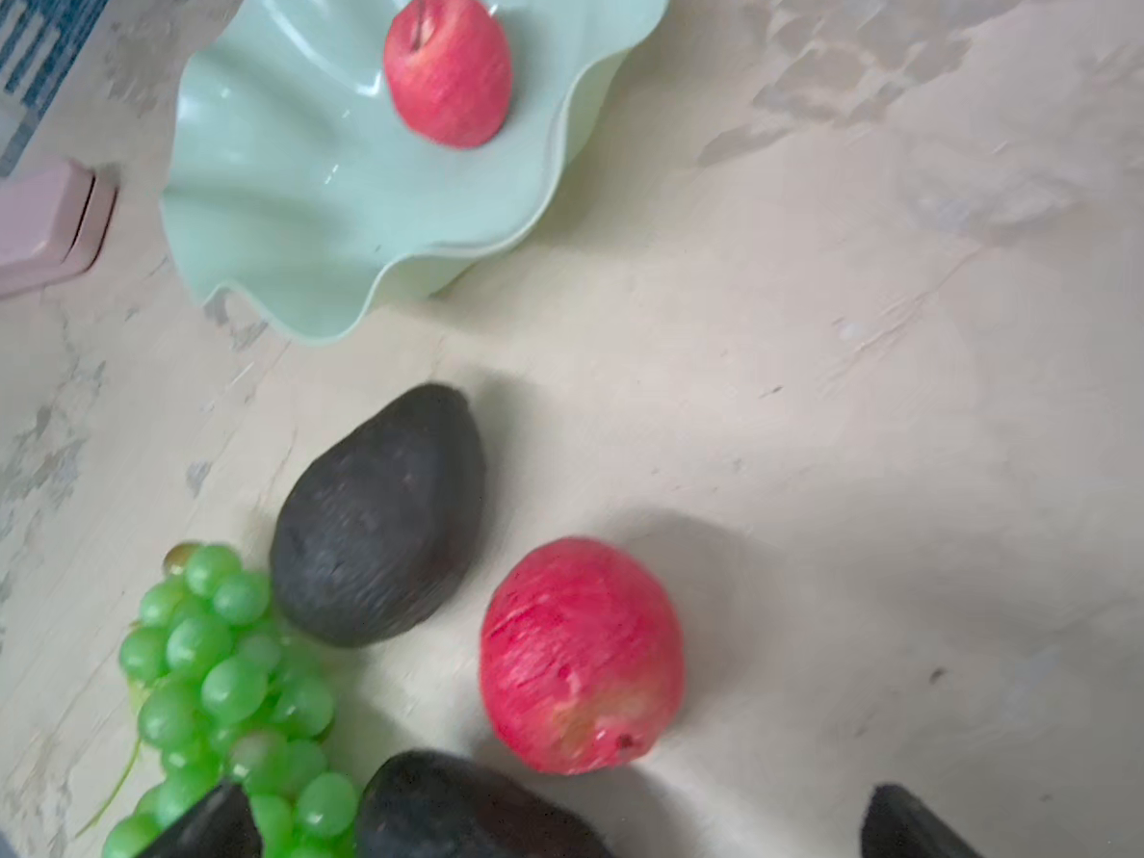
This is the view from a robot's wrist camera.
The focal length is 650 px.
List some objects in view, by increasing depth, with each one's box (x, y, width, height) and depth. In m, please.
- red apple: [480, 537, 205, 237], 0.158 m
- dark avocado: [270, 383, 215, 264], 0.201 m

